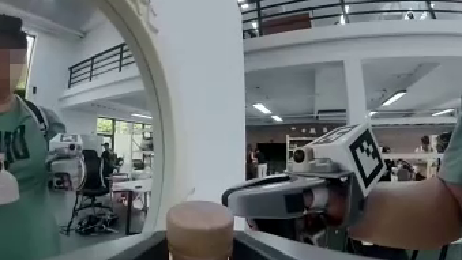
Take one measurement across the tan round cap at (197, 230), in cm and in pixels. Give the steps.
Real size: about 3.4 cm
Opposite edges: (166, 230), (232, 230)
Size in pixels = 232 - 166 = 66 px
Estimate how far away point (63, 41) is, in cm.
505.8
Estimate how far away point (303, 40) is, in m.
2.481
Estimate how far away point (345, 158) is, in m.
0.185
